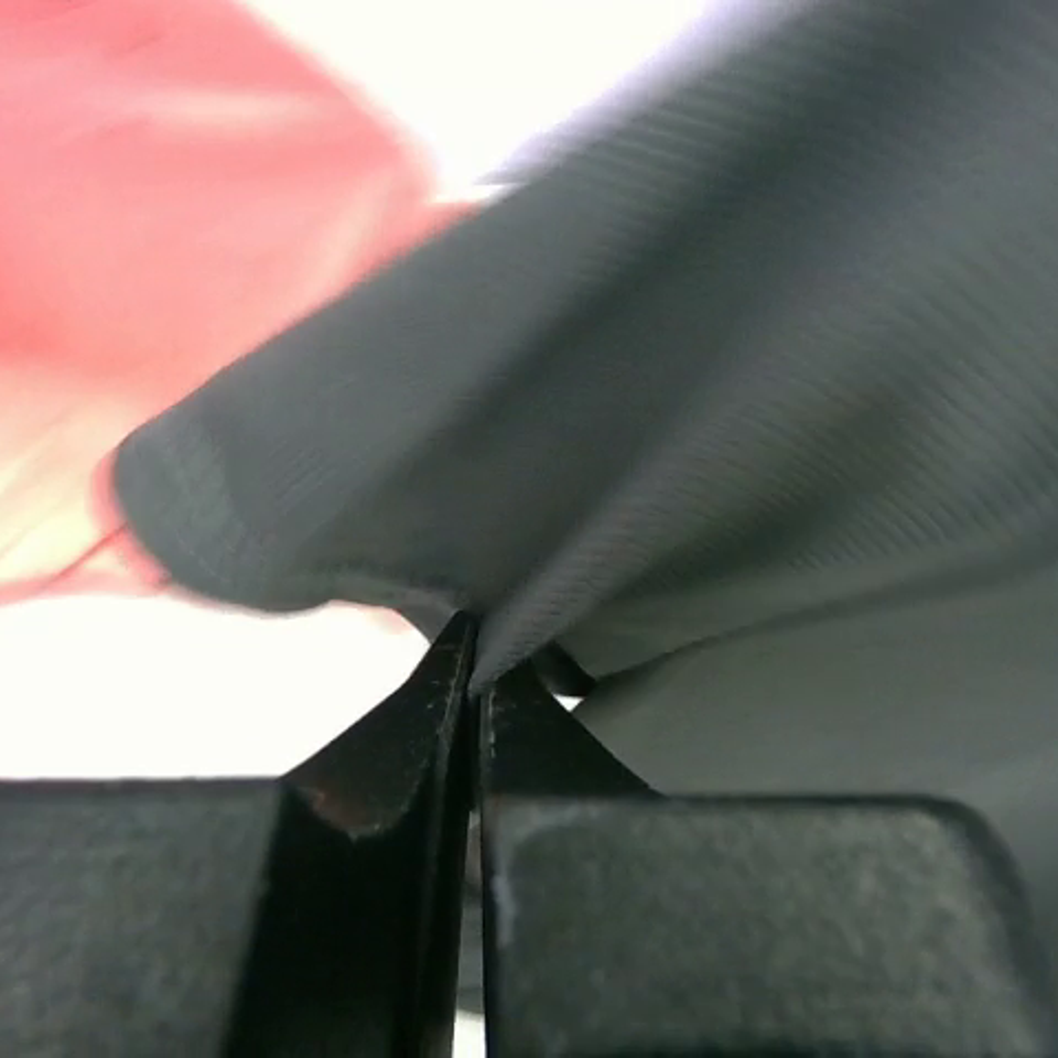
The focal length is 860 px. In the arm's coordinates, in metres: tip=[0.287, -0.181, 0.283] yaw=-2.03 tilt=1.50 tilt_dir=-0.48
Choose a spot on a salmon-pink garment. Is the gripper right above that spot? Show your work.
Salmon-pink garment: at (73, 199)
Where the gripper would land: (333, 976)
Gap right in the picture ≈ -0.146 m
Gap up in the picture ≈ 0.234 m
Picture right, in the arm's axes = (cos(yaw), sin(yaw)) = (cos(-2.03), sin(-2.03)) = (-0.443, -0.896)
Picture up, in the arm's axes = (-sin(yaw), cos(yaw)) = (0.896, -0.443)
Move = gap right · picture right + gap up · picture up = -0.146 · (-0.443, -0.896) + 0.234 · (0.896, -0.443) = (0.274, 0.027) m
Goal = tip + move = (0.287, -0.181) + (0.274, 0.027) = (0.561, -0.154) m
Distance to move = √(0.274² + 0.027²) = 0.275 m
Lined up (within 0.02 m)? 0.275 ≥ 0.02, so no
